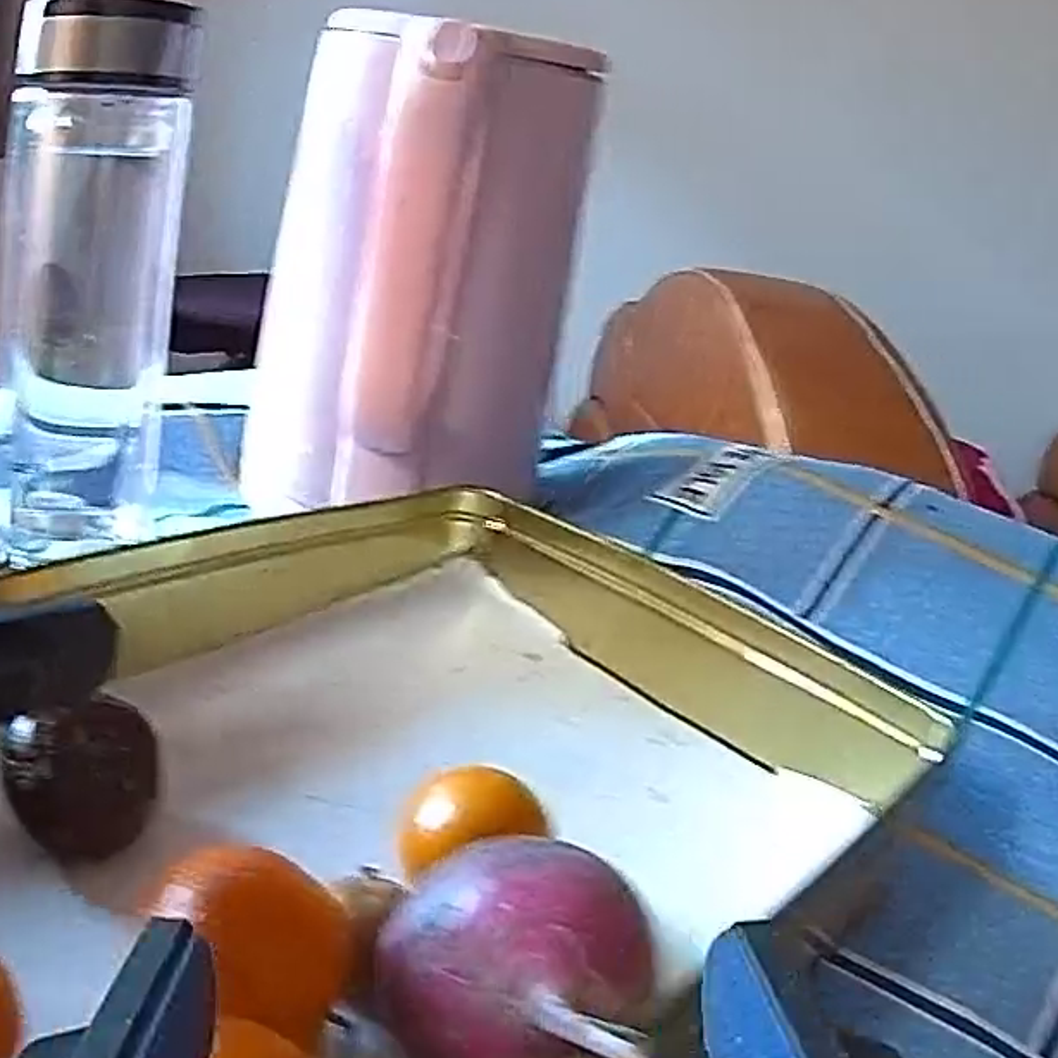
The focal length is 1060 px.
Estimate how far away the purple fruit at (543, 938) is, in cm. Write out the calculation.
Physical size ≈ 5.0 cm
Edge pixels: (387, 1030), (631, 887)
Size in the image = √((631 − 387)² + (1030 − 887)²) = 283 px
Depth = focal length × physical size / size in the image = 1060 × 5.0 / 283 = 18.7 cm
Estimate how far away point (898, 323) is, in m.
2.32
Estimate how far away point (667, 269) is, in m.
2.33
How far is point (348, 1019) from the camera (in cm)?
19.5
